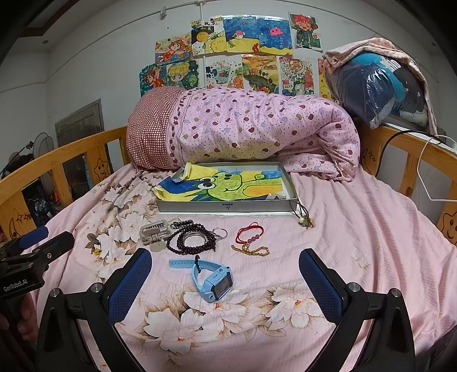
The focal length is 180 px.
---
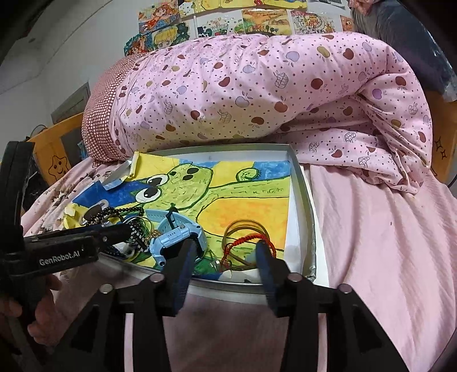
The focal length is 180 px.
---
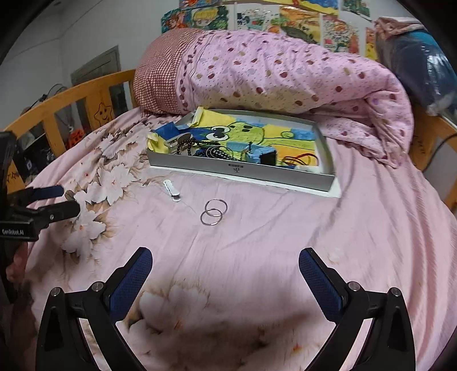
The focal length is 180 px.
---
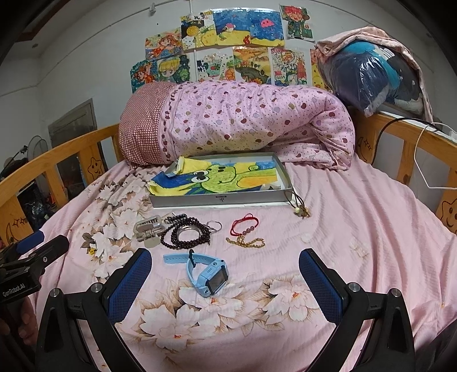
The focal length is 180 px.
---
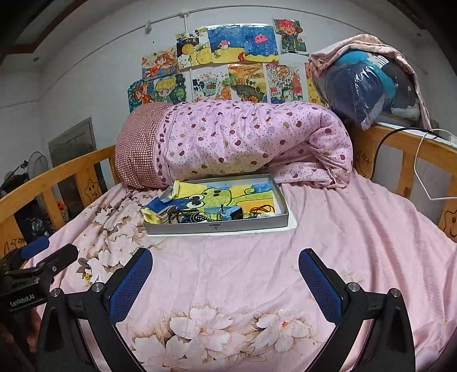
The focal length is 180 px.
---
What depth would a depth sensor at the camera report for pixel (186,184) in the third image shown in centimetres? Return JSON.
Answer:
{"result_cm": 27.6}
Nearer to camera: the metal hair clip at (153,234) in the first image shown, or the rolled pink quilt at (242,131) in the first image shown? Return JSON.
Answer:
{"result": "metal hair clip"}
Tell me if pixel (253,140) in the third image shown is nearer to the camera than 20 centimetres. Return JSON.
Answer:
{"result": false}
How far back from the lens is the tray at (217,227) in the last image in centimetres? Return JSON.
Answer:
{"result_cm": 38.2}
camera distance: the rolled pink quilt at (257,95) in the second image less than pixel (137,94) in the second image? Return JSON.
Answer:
{"result": true}
